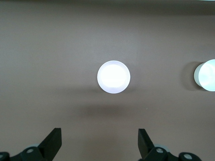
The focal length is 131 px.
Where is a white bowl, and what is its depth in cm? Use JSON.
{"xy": [206, 75], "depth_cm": 49.6}
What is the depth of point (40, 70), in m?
0.51
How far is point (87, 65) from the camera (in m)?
0.51
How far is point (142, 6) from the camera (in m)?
0.49
